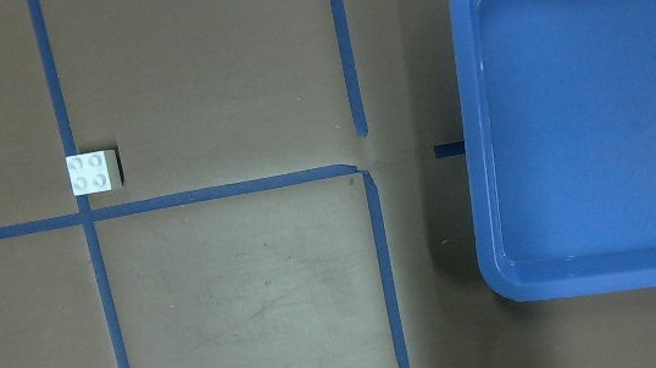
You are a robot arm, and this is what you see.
Q1. Is the block's width under 0.65 inches?
A. No
B. Yes
A1. A.

Q2. Need depth of the blue tray from the camera.
A. 18 inches
B. 4 inches
C. 8 inches
A2. A.

